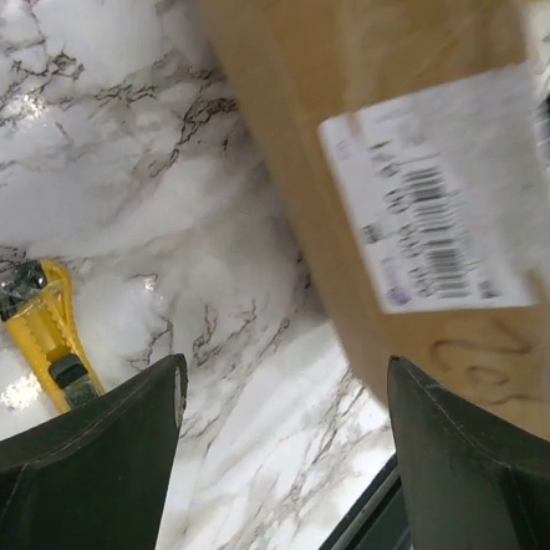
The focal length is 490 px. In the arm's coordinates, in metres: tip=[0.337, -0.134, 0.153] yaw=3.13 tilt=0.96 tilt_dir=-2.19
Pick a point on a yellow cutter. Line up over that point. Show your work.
Yellow cutter: at (35, 301)
Where the gripper would land: (129, 314)
Gap right in the image ≈ -0.045 m
Gap up in the image ≈ 0.011 m
Image right, in the arm's axes = (cos(yaw), sin(yaw)) = (cos(3.13), sin(3.13)) = (-1.000, 0.012)
Image up, in the arm's axes = (-sin(yaw), cos(yaw)) = (-0.012, -1.000)
Move = gap right × image right + gap up × image up = -0.045 × (-1.000, 0.012) + 0.011 × (-0.012, -1.000) = (0.045, -0.012) m
New position = tip + move = (0.337, -0.134) + (0.045, -0.012) = (0.382, -0.146) m
Length of the move = √(0.045² + (-0.012)²) = 0.047 m
Lined up already (within 0.02 m)? 0.047 ≥ 0.02, so no
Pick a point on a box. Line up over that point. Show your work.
Box: at (400, 223)
Where the gripper would land: (129, 314)
Gap right in the image ≈ 0.041 m
Gap up in the image ≈ 0.043 m
Image right, in the arm's axes = (cos(yaw), sin(yaw)) = (cos(3.13), sin(3.13)) = (-1.000, 0.012)
Image up, in the arm's axes = (-sin(yaw), cos(yaw)) = (-0.012, -1.000)
Move = gap right × image right + gap up × image up = 0.041 × (-1.000, 0.012) + 0.043 × (-0.012, -1.000) = (-0.042, -0.043) m
New position = tip + move = (0.337, -0.134) + (-0.042, -0.043) = (0.295, -0.177) m
Length of the move = √((-0.042)² + (-0.043)²) = 0.060 m
Lined up already (within 0.02 m)? 0.060 ≥ 0.02, so no
